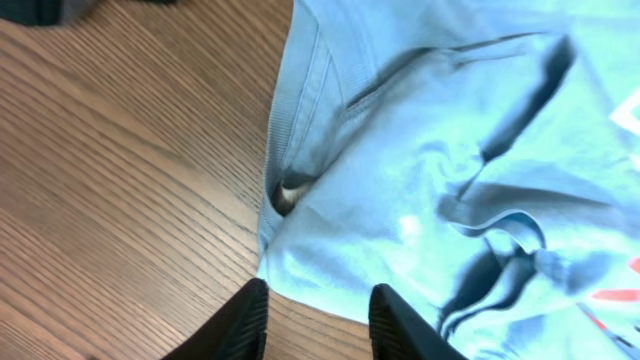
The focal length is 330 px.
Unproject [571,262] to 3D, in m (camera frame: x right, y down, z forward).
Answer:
(0.144, 0.047, 0.184)

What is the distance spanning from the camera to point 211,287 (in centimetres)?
23.0

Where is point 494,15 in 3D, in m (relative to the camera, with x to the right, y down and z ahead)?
(0.087, -0.083, 0.161)

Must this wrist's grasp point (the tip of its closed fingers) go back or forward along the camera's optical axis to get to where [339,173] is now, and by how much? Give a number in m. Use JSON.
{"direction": "forward", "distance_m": 0.095}

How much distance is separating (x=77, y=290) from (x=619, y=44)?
373 millimetres

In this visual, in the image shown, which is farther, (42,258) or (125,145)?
(42,258)

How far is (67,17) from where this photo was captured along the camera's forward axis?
0.181m

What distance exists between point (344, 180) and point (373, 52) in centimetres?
7.2

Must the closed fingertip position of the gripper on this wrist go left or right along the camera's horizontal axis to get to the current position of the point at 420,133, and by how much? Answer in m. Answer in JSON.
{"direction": "right", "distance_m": 0.056}

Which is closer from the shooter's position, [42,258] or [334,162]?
[334,162]

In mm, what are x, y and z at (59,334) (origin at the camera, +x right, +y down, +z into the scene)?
(-211, 124, 260)

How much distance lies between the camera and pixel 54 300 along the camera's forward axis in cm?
24.9

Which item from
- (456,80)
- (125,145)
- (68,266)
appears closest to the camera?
(456,80)

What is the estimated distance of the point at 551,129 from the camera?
17.3cm

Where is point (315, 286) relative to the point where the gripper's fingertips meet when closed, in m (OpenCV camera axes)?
(-0.002, 0.034, 0.113)

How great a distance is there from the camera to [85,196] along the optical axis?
0.217m

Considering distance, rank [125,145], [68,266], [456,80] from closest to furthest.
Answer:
[456,80], [125,145], [68,266]

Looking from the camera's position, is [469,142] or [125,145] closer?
[469,142]

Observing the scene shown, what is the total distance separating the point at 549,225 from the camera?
17.8 centimetres

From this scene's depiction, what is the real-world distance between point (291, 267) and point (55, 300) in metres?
0.196

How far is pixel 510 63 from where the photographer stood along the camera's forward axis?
16.6 cm

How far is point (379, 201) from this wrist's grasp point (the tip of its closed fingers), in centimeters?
10.6

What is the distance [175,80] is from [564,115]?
214 millimetres

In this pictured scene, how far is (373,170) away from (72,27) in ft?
0.623

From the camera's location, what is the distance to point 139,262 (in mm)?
229

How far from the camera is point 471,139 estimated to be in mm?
179

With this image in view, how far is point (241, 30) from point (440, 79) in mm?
109
